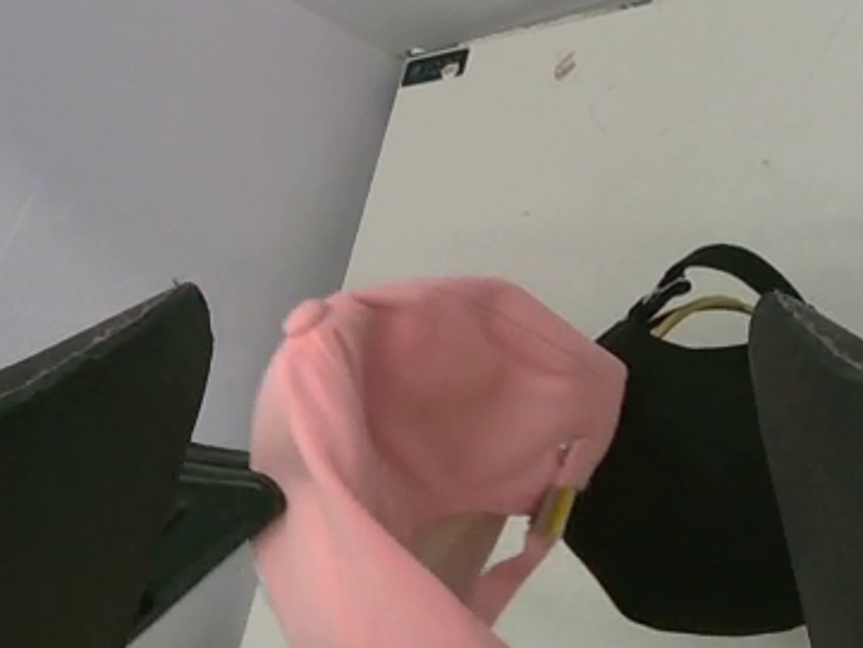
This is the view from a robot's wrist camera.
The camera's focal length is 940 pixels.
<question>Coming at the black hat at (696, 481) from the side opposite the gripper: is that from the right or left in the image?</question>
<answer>Right</answer>
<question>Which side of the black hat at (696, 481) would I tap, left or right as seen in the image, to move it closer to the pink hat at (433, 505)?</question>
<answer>Right</answer>
